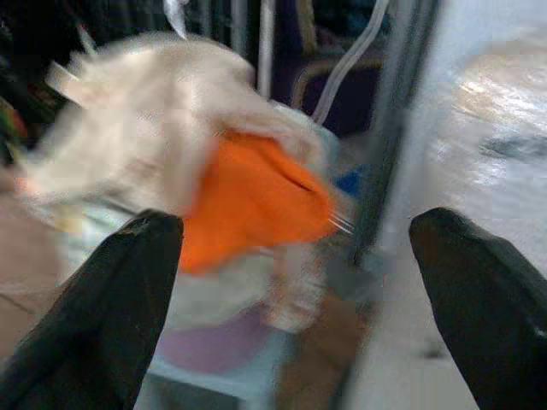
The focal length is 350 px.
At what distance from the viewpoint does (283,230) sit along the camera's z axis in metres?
0.34

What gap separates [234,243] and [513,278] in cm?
25.8

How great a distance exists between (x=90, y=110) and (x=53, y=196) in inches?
4.10

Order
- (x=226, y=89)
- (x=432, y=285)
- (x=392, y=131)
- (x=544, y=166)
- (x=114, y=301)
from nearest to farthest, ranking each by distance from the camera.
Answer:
(x=114, y=301)
(x=432, y=285)
(x=544, y=166)
(x=226, y=89)
(x=392, y=131)

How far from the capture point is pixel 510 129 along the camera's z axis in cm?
27.5

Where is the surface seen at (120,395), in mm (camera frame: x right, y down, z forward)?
(-30, 38, 68)

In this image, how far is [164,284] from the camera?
0.09 metres

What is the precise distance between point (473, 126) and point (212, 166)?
230mm

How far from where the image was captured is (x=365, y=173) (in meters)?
1.00

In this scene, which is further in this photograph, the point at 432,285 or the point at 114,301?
the point at 432,285

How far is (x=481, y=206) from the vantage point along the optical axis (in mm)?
304

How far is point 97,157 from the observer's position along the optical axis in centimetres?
31.0

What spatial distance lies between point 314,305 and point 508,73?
32.9cm

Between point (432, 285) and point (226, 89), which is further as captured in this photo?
point (226, 89)

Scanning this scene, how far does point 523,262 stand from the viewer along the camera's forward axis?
0.229ft

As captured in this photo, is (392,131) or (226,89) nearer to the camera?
(226,89)

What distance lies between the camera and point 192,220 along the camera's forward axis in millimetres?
298

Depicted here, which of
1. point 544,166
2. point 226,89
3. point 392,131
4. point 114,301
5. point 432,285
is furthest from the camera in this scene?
point 392,131

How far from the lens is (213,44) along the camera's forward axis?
42.5 cm

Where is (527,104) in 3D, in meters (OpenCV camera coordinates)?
(0.195, -0.073, 0.264)

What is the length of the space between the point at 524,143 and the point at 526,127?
0.46 inches

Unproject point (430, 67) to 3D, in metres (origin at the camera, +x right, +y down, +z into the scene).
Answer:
(0.372, -0.314, 0.817)

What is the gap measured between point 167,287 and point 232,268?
0.23m
